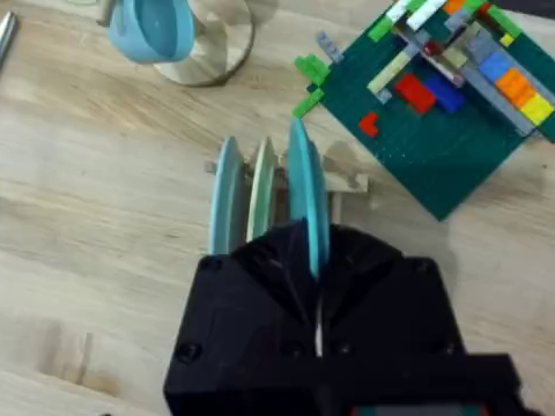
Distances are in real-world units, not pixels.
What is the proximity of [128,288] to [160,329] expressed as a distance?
4.6 centimetres

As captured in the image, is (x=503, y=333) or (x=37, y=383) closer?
(x=503, y=333)

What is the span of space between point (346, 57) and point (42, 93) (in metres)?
0.282

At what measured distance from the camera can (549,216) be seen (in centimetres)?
32.4

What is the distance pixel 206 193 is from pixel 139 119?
93mm

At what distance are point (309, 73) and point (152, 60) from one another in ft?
0.423

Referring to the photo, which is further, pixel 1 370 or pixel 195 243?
pixel 1 370

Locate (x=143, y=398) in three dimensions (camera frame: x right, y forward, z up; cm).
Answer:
(-11.3, 37.5, -16.3)

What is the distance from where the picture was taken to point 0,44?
414 mm

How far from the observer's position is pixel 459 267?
0.334 meters

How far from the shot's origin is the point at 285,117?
36.8 centimetres

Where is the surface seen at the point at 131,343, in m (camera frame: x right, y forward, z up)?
(-0.126, 0.380, -0.118)

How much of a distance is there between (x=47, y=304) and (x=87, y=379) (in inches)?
2.96

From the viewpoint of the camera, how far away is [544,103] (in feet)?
0.868

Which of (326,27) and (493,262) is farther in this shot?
(326,27)

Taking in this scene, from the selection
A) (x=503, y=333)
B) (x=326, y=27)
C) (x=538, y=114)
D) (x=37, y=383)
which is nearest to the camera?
(x=538, y=114)

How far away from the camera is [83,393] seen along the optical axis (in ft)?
1.262

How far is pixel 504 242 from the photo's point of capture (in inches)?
12.95

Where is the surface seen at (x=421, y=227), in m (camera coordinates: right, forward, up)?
(0.119, 0.341, -0.016)

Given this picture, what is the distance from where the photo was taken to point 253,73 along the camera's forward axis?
1.231ft

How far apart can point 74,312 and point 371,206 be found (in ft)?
0.908

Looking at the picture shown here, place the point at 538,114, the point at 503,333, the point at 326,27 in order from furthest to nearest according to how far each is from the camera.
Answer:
the point at 326,27, the point at 503,333, the point at 538,114

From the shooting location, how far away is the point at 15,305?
40.1cm
